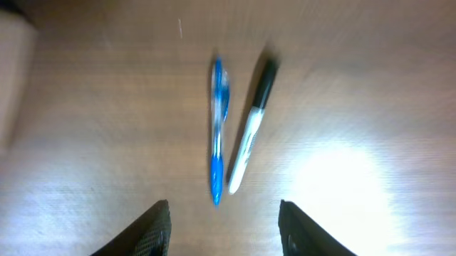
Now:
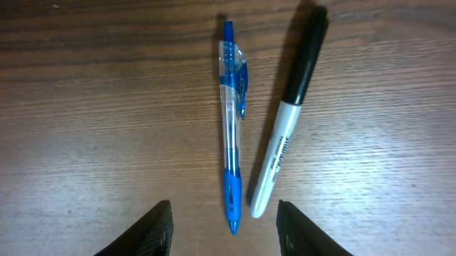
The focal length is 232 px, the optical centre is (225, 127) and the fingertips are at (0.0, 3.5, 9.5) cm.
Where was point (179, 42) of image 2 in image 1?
[185, 63]
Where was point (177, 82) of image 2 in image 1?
[181, 91]
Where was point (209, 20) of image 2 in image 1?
[207, 51]
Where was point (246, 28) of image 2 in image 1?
[229, 60]
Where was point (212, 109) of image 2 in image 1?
[204, 113]
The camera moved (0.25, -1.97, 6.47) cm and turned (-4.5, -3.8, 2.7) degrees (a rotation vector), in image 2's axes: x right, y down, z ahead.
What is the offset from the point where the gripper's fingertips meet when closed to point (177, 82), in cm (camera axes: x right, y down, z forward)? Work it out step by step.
Match in image 1: (181, 91)
Lens distortion: small
With the camera's turn undone = (181, 91) rotated by (4.5, 3.8, -2.7) degrees = (194, 74)
Shift in x = 194 - 177 = 17 px
Pixels from centre = 194 - 225 = -31 px
Depth = (focal length * move right - pixels from centre * move ahead) / shift = (232 * 0.25 - (-31) * 6.47) / 17 = (58 - (-200.57)) / 17 = 258.57 / 17 = 15.2 cm
Right of the camera = (x - centre x) * depth / focal length = (177 - 225) * 15.2 / 232 = -3.1 cm
Down from the camera = (y - centre y) * depth / focal length = (82 - 127) * 15.2 / 232 = -2.9 cm
Offset = (right, down, depth) - fingertips = (-3.1, -2.9, 15.2) - (0.0, 3.5, 9.5) = (-3.1, -6.4, 5.7) cm
Is that point where the fingertips would close? no
